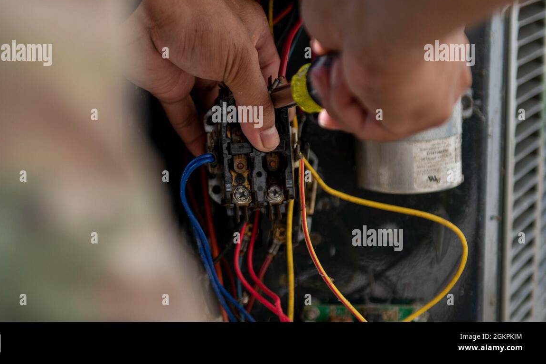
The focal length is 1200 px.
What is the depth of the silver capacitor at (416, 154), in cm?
74.9
